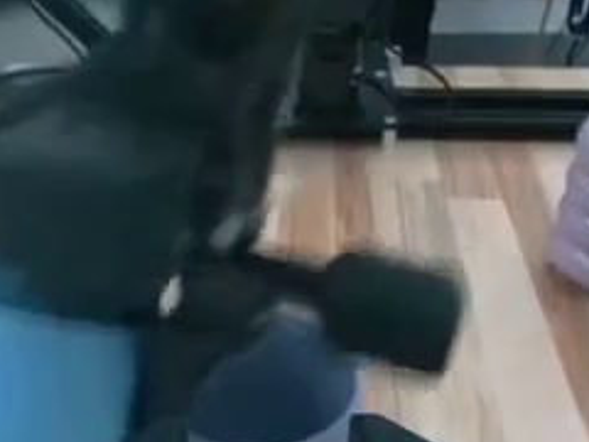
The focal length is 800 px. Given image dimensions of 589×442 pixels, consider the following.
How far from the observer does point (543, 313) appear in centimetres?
53.7

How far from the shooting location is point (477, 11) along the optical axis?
12.307 ft

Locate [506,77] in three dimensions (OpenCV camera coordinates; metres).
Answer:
(0.211, -0.143, 0.863)

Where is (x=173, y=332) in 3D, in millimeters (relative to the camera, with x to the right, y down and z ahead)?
(-38, 34, 242)

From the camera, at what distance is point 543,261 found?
589 millimetres

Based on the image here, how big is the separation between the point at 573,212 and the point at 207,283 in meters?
0.367

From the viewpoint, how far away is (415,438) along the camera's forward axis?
3.71 inches

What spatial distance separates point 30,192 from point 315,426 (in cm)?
19.4

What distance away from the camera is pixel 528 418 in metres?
0.452

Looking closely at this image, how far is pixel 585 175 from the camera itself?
531 millimetres

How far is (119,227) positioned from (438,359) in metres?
0.095

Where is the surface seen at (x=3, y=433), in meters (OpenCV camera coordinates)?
(-0.090, 0.065, 0.232)

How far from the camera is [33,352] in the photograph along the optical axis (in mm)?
226

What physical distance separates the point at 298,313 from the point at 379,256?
0.096 ft

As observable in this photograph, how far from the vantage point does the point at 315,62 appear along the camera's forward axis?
73.9 centimetres

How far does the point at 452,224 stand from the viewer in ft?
2.063
